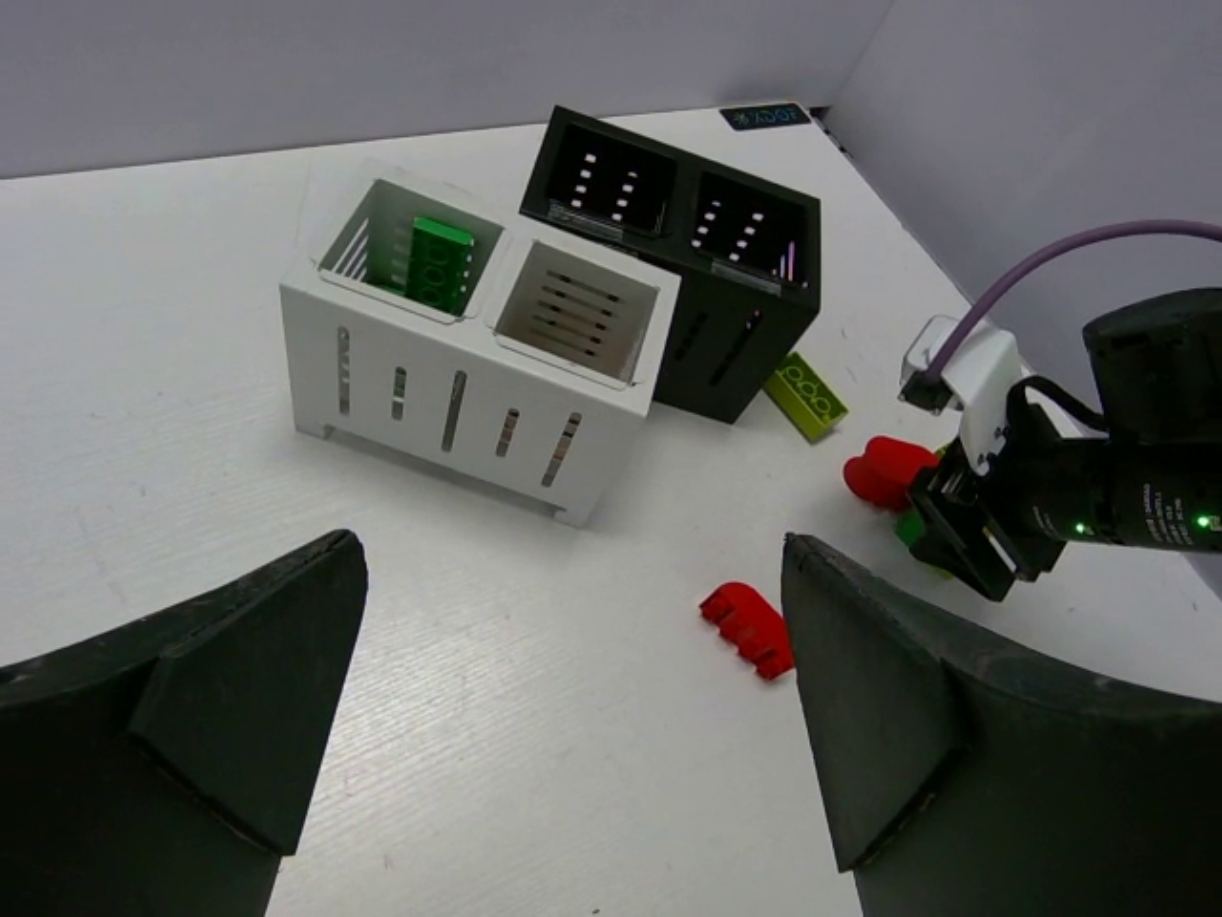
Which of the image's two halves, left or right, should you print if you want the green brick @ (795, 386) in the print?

Right.

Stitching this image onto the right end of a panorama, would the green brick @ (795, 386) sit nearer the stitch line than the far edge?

No.

